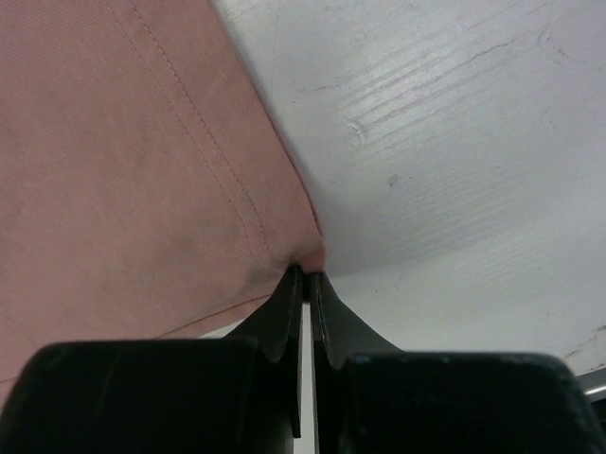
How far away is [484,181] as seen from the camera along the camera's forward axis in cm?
13.4

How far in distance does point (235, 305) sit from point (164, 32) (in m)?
0.103

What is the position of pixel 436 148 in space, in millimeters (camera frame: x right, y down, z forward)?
(43, -29, 128)

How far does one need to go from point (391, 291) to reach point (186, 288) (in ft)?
0.282

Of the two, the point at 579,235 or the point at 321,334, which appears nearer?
the point at 321,334

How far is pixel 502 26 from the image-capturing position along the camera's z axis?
0.110 metres

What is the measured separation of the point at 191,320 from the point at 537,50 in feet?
0.529

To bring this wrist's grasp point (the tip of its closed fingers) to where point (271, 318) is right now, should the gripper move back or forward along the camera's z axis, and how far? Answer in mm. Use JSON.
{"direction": "back", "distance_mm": 57}

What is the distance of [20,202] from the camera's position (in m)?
0.132

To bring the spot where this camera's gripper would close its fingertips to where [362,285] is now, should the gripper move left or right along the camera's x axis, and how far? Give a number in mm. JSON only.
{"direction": "right", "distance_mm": 23}

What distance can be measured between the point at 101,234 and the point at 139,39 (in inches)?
2.81

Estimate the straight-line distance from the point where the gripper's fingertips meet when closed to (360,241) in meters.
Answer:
0.026

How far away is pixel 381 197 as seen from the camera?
0.448 ft

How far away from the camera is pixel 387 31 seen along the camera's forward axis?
0.109m

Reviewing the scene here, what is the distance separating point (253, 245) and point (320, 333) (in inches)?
2.52

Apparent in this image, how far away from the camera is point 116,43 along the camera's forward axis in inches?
4.27

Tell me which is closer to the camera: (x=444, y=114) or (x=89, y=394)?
(x=89, y=394)

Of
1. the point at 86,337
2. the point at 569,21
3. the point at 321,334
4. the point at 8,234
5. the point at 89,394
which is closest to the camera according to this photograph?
the point at 89,394

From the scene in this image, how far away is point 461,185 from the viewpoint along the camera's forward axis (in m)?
0.135

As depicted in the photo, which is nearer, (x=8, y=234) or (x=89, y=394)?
(x=89, y=394)

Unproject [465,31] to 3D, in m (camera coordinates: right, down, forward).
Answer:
(0.046, -0.060, 0.110)

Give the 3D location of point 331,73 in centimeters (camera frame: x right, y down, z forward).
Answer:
(0.7, -5.0, 11.5)

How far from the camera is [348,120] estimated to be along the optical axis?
122 millimetres

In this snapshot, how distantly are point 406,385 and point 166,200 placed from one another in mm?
121

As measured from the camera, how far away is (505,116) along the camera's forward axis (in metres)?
0.123

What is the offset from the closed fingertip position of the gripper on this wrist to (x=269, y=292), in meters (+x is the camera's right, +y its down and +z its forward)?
(-0.016, 0.007, 0.006)

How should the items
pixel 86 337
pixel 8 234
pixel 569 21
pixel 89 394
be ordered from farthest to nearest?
pixel 86 337 > pixel 8 234 > pixel 569 21 > pixel 89 394
